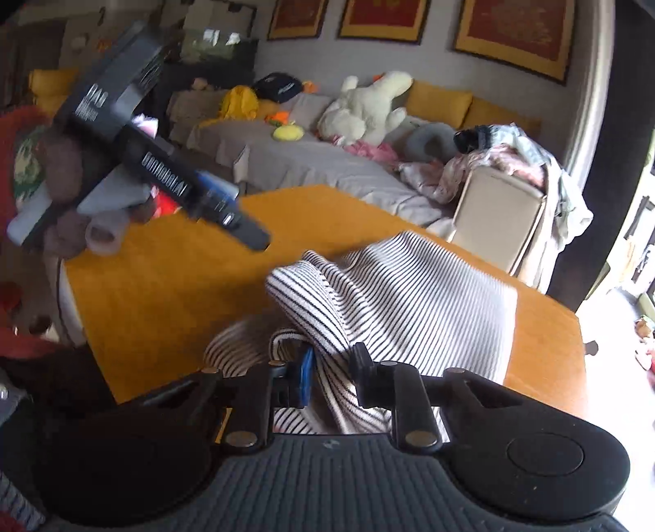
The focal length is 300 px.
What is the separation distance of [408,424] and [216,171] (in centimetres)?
182.1

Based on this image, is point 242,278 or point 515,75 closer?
point 242,278

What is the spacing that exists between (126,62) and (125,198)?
0.10 meters

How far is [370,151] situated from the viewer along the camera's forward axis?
140.2cm

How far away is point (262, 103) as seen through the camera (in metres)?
1.89

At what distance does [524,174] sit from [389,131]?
2.851 feet

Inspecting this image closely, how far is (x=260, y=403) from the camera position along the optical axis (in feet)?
0.23

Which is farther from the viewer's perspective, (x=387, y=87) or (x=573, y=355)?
(x=387, y=87)

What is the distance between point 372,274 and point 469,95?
5.304ft

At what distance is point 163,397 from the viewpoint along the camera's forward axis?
0.07 metres

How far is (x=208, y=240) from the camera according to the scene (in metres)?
0.36

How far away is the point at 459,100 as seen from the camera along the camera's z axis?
134.7 cm

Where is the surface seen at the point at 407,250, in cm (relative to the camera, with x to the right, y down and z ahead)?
(8.6, -3.0, 33.2)

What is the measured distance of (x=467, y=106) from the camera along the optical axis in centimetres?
134.4

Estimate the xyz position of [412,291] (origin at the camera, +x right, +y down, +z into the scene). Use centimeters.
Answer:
(7.0, 1.2, 25.6)

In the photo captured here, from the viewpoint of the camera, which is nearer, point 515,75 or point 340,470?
point 340,470

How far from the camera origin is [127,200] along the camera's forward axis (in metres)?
0.17

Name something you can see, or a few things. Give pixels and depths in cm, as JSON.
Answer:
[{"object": "garment", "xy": [409, 303], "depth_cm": 24.0}, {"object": "grey sofa", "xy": [311, 164], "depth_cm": 120.6}]
